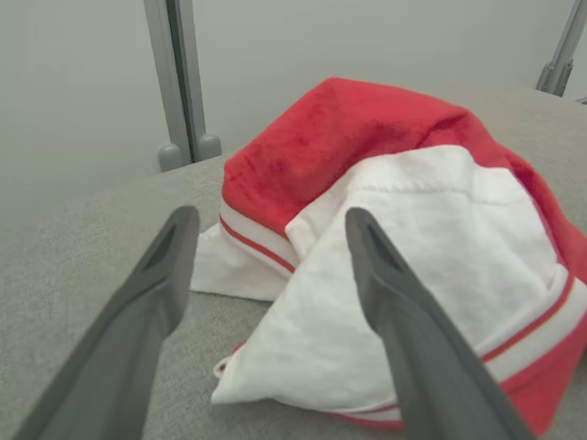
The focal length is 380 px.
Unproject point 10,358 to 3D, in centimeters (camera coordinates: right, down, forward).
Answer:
(-14.5, 7.1, 19.2)

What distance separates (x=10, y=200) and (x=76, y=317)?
43.9cm

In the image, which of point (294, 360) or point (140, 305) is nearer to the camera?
point (140, 305)

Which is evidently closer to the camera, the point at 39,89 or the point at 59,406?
the point at 59,406

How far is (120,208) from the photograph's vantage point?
0.973 ft

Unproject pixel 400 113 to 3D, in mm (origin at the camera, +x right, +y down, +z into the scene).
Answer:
(42, -42, 150)

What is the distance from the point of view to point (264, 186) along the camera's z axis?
17.5cm

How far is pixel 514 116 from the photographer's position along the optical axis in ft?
1.403

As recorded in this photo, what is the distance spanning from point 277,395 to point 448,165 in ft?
0.345

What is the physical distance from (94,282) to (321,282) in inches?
6.25

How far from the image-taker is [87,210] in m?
0.296

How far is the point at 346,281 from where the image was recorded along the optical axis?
5.62 inches

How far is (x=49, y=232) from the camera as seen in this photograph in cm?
27.4

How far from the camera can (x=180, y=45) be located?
1.780 ft

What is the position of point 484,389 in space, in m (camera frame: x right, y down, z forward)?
(0.030, 0.027, 0.062)

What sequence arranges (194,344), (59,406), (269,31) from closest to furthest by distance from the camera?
(59,406) < (194,344) < (269,31)

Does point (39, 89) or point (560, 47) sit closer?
point (39, 89)

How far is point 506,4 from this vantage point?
2.658ft

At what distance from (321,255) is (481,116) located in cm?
36.7

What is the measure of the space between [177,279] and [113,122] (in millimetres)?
543

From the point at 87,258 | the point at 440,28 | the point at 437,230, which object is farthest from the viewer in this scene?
the point at 440,28

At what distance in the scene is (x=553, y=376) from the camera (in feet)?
0.490

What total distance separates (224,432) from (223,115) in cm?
54.5
